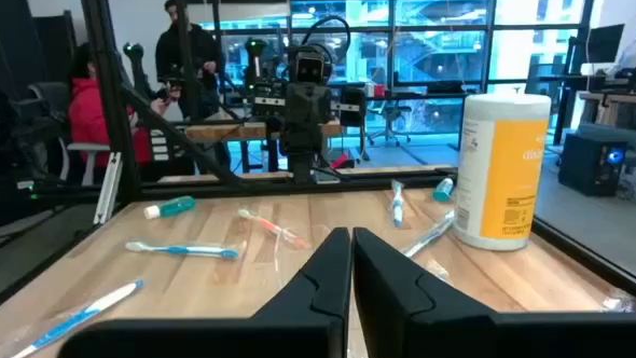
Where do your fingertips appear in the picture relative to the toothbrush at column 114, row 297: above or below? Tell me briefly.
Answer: The fingertips appear above the toothbrush at column 114, row 297 in the picture.
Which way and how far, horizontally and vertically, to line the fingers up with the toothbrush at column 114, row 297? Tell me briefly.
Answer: 9.9 inches to the left and 8.2 inches down.
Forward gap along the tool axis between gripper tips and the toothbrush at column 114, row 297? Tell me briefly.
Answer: About 9.4 inches along the axis.
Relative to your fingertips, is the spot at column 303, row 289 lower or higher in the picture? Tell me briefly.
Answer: The spot at column 303, row 289 is lower in the picture.
